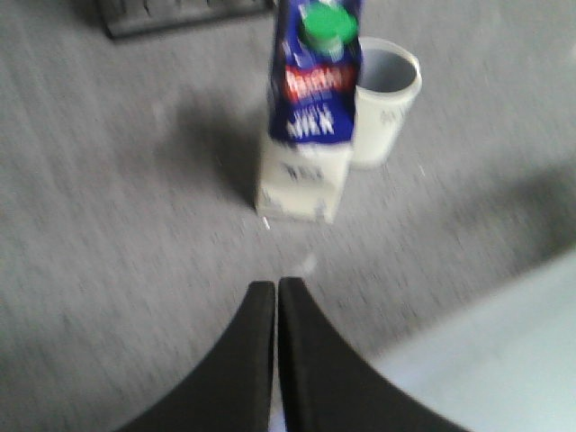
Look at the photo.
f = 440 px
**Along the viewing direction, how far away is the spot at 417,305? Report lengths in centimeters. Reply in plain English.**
Seen from the camera, the spot at 417,305 lies at a depth of 38.3 cm.

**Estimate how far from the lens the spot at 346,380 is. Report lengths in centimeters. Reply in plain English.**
The depth at the spot at 346,380 is 7.0 cm.

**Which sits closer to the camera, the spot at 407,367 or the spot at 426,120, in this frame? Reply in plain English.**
Between the spot at 407,367 and the spot at 426,120, the lens is nearest to the spot at 407,367.

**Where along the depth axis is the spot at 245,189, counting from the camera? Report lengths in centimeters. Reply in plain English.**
Seen from the camera, the spot at 245,189 lies at a depth of 44.1 cm.

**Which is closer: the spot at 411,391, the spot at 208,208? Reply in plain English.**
Between the spot at 208,208 and the spot at 411,391, the nearer to the camera turns out to be the spot at 411,391.

